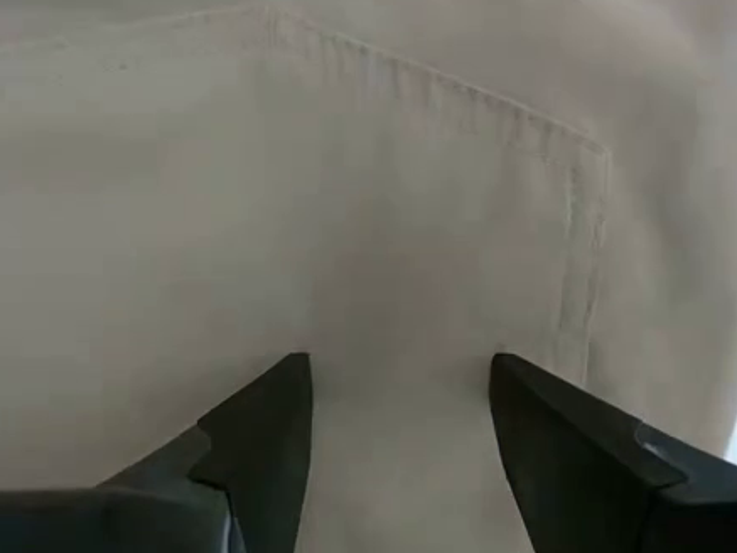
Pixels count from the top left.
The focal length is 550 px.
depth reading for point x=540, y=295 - 12 centimetres
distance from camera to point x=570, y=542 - 7 centimetres
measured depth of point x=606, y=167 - 12 centimetres
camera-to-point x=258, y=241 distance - 12 centimetres
